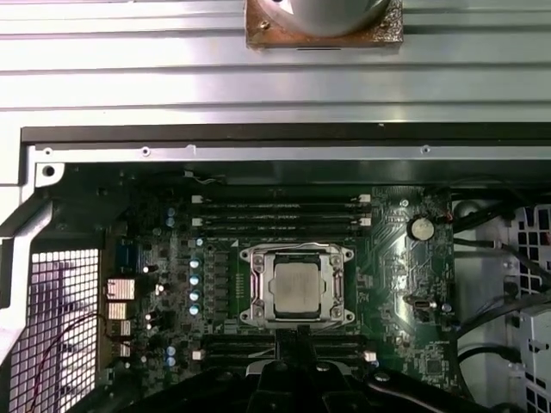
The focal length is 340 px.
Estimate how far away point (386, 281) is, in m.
0.308
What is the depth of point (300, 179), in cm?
29.3
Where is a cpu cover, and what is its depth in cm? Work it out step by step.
Location: (251, 288)
Endpoints: (250, 286), (344, 284)
Span in the image = sqrt((344 - 250)**2 + (286 - 284)**2) = 94 px
Actual span ~ 8.3 cm
Distance = focal length * actual span / span in the image = 340 * 8.3 / 94 = 30.0 cm
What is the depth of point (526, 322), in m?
0.229
